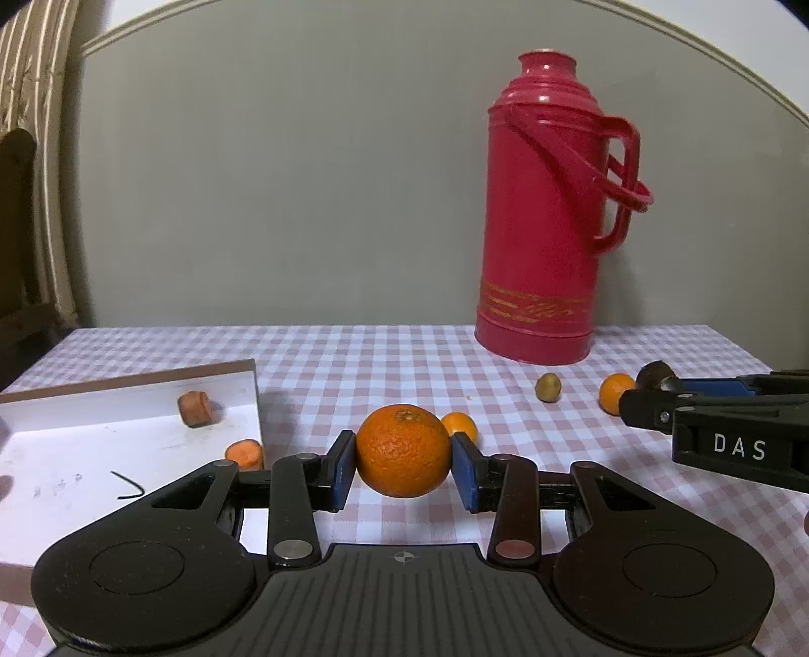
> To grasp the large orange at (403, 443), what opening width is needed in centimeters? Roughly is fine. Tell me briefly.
For the large orange at (403, 443), the width is 3 cm.
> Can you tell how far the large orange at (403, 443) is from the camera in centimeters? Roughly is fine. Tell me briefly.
The distance between the lens and the large orange at (403, 443) is 13 cm.
